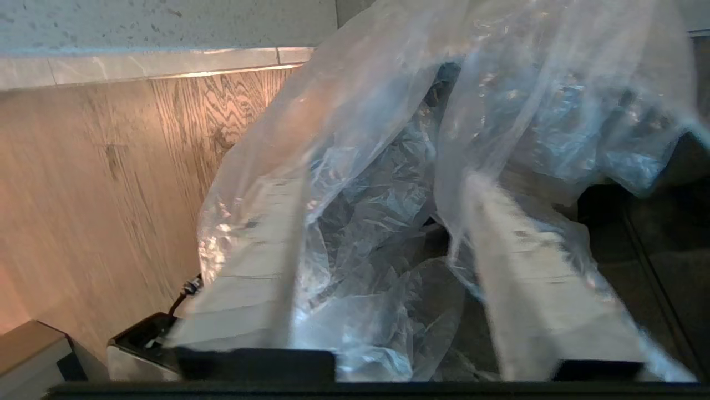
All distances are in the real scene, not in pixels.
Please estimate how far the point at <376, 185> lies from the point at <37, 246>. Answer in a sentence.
I'd say 145.2 cm.
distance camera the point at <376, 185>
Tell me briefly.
Looks like 18.8 cm.
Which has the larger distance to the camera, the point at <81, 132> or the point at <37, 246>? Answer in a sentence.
The point at <37, 246> sits farther back.
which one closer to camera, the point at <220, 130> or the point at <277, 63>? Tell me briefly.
The point at <277, 63>, I think.
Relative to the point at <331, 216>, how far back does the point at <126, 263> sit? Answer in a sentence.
I'd say 76.9 cm.
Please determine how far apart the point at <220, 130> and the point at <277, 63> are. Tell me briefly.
Just about 17.3 cm.
